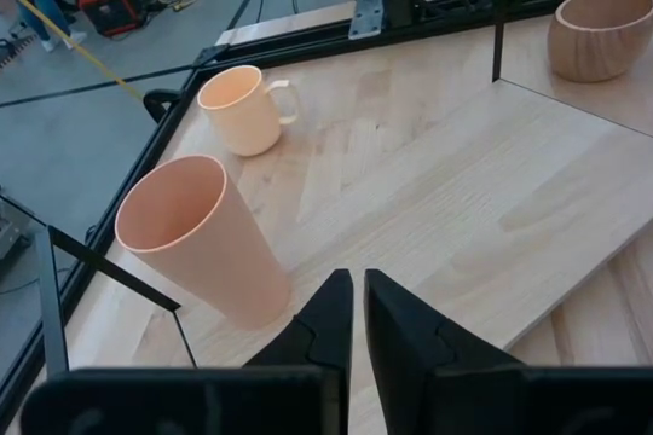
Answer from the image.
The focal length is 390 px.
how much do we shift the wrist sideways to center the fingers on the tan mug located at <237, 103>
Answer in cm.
left: 11.0 cm
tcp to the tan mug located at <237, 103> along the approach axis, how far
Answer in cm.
37.7 cm
